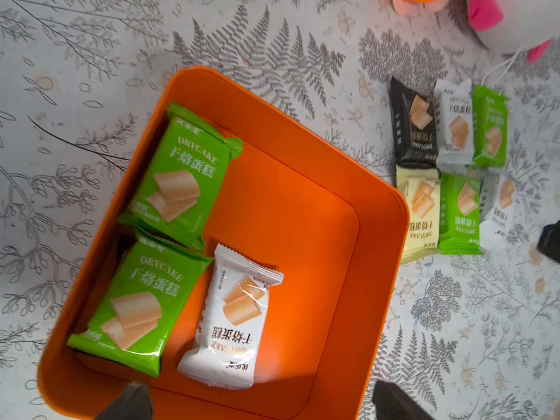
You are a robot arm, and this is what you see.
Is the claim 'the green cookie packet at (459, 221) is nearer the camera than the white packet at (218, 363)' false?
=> yes
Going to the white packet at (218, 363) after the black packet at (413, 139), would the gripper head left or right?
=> left
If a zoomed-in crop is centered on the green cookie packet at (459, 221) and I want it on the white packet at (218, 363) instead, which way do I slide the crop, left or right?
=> left
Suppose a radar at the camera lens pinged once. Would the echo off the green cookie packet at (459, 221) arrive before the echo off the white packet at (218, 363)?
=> no
